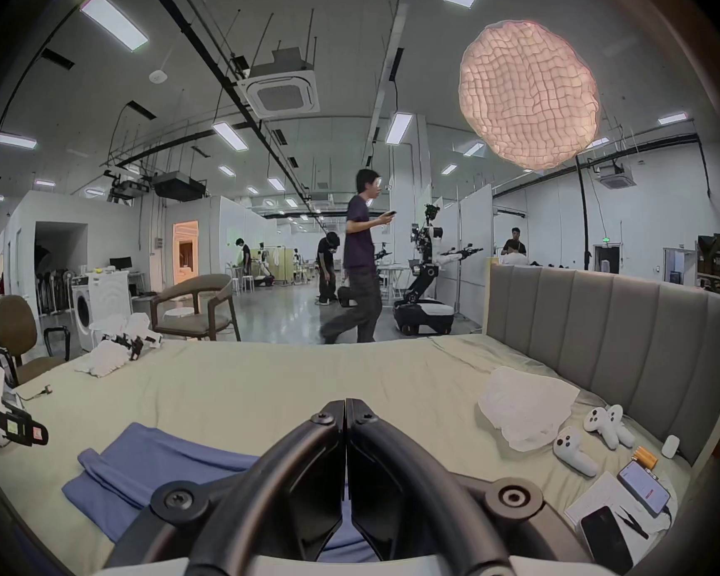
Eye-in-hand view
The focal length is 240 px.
Q: Nearer to camera: pixel x=271, y=152, or pixel x=433, y=408?
A: pixel x=433, y=408
Q: How far is pixel x=155, y=177 from pixel x=168, y=233 (m)? Leave out the unit.
A: 1.96
Q: Checking: how far is pixel x=307, y=212 from my camera right now (m)? Leave out the unit.
A: 7.73
Q: does the camera sit more than 10m from pixel x=154, y=207
(yes/no)
A: no
Q: depth of pixel x=168, y=233 relative to pixel x=155, y=177, how much more
(Unit: m) Leave out the unit.
A: 1.34
Q: Work out how far pixel x=392, y=227 is from the camera's viewpoint. (Unit: m) Leave out the unit.
A: 6.03
